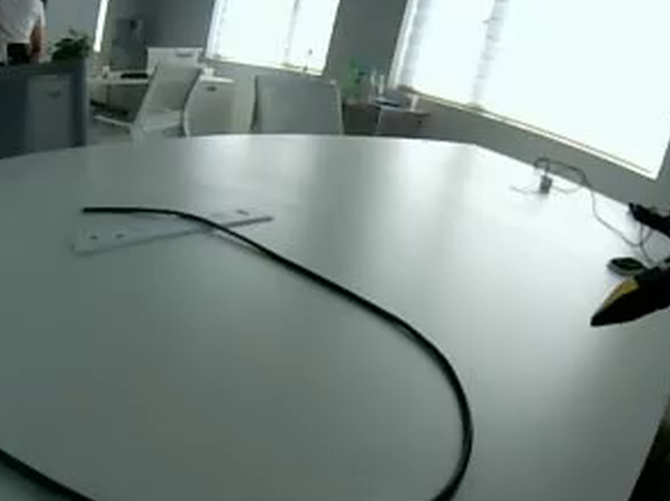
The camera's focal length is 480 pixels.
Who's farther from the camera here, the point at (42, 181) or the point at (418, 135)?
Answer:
point at (418, 135)
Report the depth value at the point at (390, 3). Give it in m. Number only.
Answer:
3.12
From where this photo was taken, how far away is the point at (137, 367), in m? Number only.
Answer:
0.36
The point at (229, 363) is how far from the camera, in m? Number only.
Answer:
0.38
